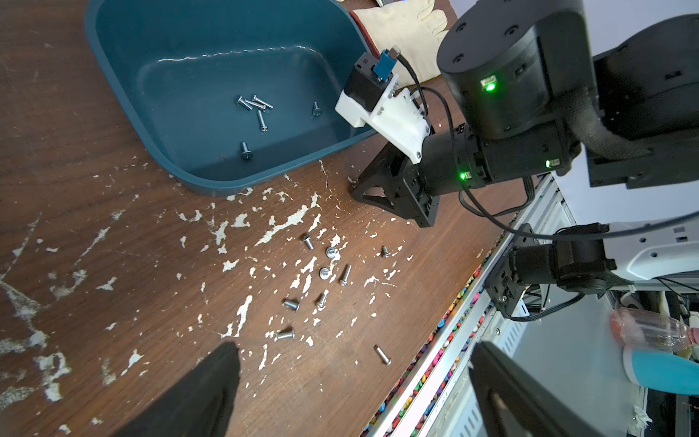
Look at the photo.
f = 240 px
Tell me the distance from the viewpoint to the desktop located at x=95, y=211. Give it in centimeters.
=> ~19 cm
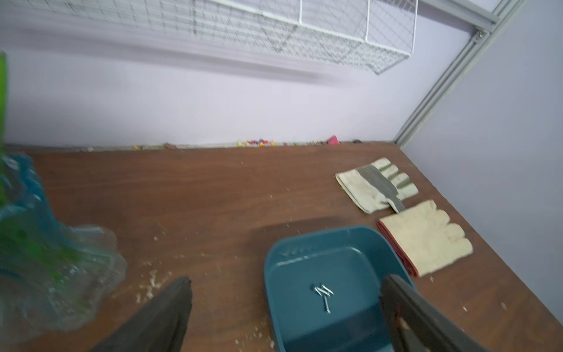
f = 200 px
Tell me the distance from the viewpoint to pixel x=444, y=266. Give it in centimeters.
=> ~45 cm
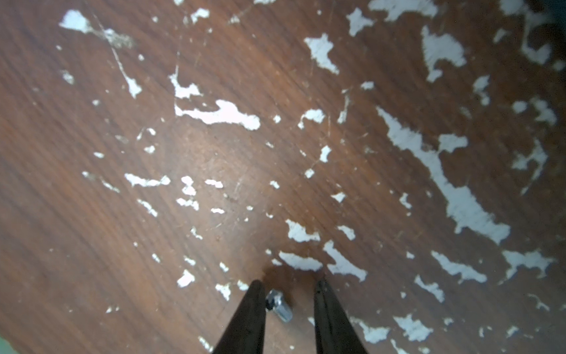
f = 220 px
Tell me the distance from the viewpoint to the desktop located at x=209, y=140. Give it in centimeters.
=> ~9 cm
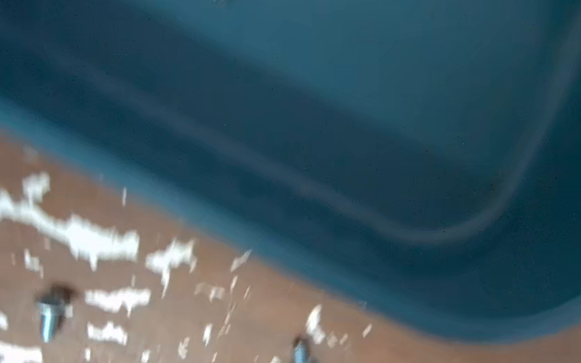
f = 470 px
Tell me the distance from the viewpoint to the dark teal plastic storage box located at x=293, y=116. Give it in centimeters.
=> ~18 cm
